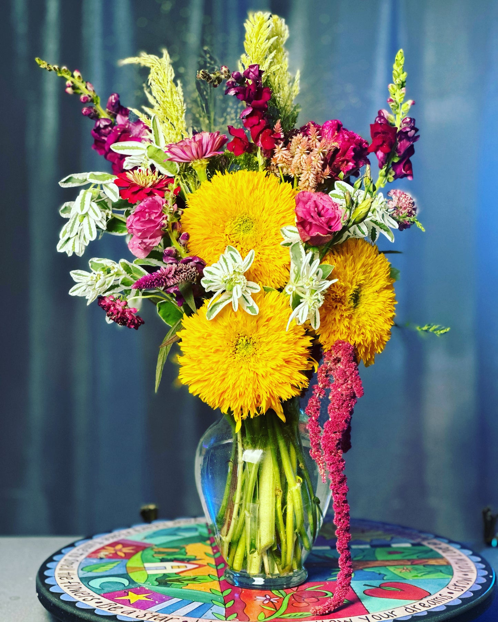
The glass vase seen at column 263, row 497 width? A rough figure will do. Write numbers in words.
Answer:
five inches
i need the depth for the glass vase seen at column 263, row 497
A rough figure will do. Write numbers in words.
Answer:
forty-three inches
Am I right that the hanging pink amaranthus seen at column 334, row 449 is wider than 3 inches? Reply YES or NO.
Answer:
NO
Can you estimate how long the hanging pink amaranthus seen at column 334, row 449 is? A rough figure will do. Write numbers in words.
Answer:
eleven inches
